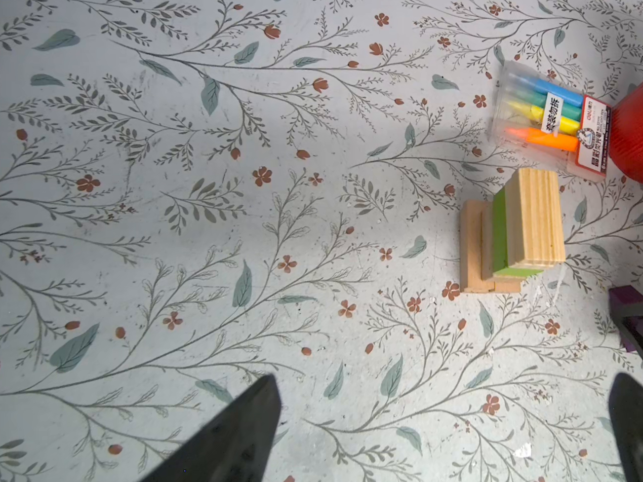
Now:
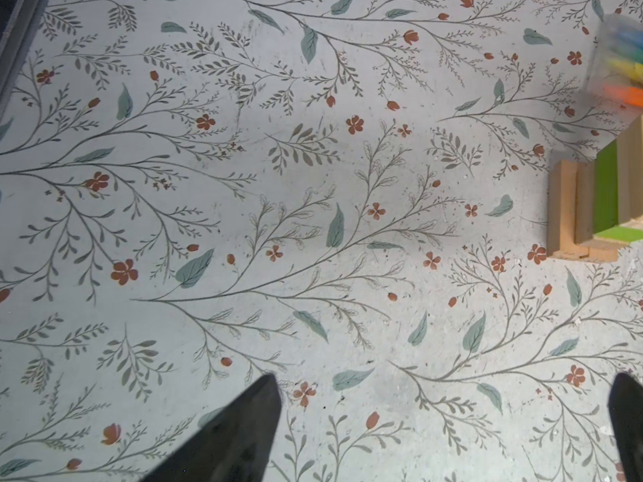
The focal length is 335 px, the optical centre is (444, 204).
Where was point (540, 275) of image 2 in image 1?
[454, 311]
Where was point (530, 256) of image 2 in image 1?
[444, 293]
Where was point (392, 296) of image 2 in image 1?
[306, 350]
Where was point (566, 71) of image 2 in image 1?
[472, 113]
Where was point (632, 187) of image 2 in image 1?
[515, 233]
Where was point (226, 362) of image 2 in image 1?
[115, 450]
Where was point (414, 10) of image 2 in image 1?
[323, 58]
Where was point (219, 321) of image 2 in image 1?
[106, 404]
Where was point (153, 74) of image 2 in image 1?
[21, 133]
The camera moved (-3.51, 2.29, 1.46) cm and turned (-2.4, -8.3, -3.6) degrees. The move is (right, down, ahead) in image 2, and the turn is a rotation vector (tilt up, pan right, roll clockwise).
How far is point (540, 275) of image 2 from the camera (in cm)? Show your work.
Match in image 1: (454, 311)
Lens distortion: small, but non-square pixels can throw off triangulation
Estimated depth: about 29.1 cm
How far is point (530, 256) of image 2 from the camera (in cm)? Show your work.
Match in image 1: (444, 293)
Lens distortion: small
With the camera's turn undone = (444, 293) rotated by (2.4, 8.3, 3.6) degrees = (487, 280)
Parallax in x = 487 - 530 = -43 px
Pixels from centre = 487 - 444 = 43 px
Depth = (focal length * move right - pixels from centre * move ahead) / parallax = (335 * (-3.51) - 43 * 1.46) / (-43) = (-1175.85 - 62.78) / (-43) = -1238.63 / (-43) = 28.8 cm
